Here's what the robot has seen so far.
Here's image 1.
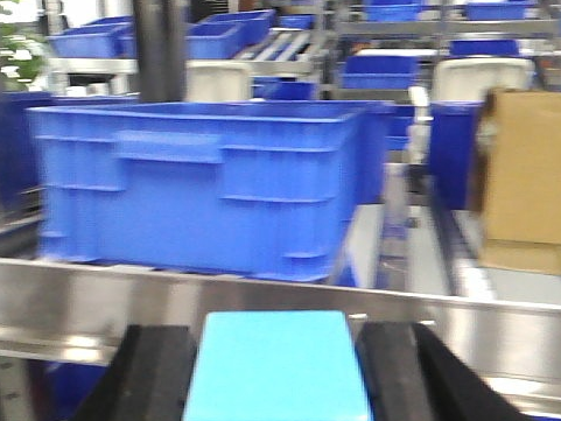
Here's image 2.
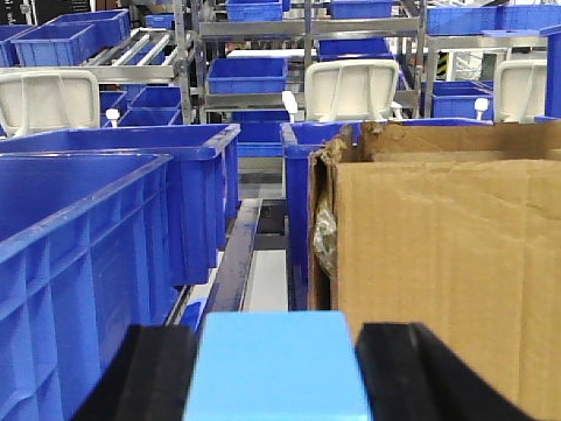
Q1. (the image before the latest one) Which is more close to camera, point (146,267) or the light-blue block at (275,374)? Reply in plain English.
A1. From the camera's viewpoint, the closer of point (146,267) and the light-blue block at (275,374) is the light-blue block at (275,374).

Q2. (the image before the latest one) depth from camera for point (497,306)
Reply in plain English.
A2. Point (497,306) has a depth from the camera of 49cm.

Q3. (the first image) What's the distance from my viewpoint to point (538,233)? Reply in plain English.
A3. The camera sees point (538,233) at a depth of 52cm.

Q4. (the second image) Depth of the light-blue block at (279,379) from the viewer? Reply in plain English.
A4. The light-blue block at (279,379) has a depth from the camera of 9cm.

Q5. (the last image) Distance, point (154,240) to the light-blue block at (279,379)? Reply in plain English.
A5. The 3D distance between point (154,240) and the light-blue block at (279,379) comes to 49cm.

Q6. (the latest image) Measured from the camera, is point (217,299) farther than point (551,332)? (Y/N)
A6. Y

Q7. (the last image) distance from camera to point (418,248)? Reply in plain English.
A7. Along the camera's viewing axis, point (418,248) is 34cm out.

